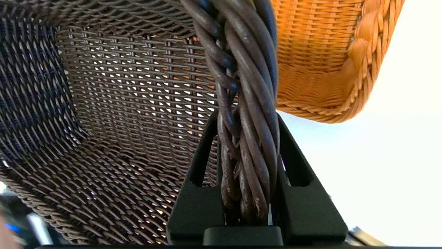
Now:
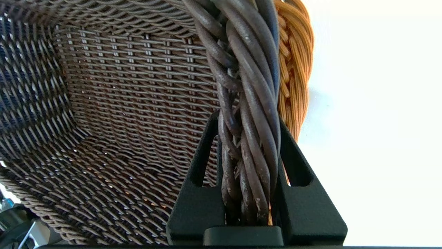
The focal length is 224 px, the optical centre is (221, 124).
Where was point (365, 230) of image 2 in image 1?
[431, 155]
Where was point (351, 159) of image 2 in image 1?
[424, 80]
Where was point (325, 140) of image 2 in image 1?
[398, 64]
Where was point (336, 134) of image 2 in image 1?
[411, 56]
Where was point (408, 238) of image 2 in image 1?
out of view
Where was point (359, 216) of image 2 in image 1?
[426, 141]
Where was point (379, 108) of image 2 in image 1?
out of view
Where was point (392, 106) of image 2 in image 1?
out of view
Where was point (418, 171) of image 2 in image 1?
out of view
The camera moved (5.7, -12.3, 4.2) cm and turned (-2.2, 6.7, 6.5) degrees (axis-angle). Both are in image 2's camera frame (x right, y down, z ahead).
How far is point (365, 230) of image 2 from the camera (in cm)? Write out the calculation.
Match in image 1: (431, 155)
Lens distortion: small
Without the rotation = (431, 155) rotated by (2.2, -6.7, -6.5) degrees = (387, 124)
Shift in y = 124 − 230 = -106 px
Pixels from centre = 124 − 124 = 0 px
Depth = (focal length × move down − pixels from centre × move ahead) / shift = (224 × (-12.3) − 0 × 4.2) / (-106) = (-2755.2 − 0) / (-106) = -2755.2 / (-106) = 26.0 cm
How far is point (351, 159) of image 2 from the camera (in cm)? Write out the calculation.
Match in image 1: (424, 80)
Lens distortion: small
Without the rotation = (424, 80) rotated by (2.2, -6.7, -6.5) degrees = (376, 56)
Shift in y = 56 − 159 = -103 px
Pixels from centre = 56 − 124 = -68 px
Depth = (focal length × move down − pixels from centre × move ahead) / shift = (224 × (-12.3) − (-68) × 4.2) / (-103) = (-2755.2 − (-285.6)) / (-103) = -2469.6 / (-103) = 24.0 cm
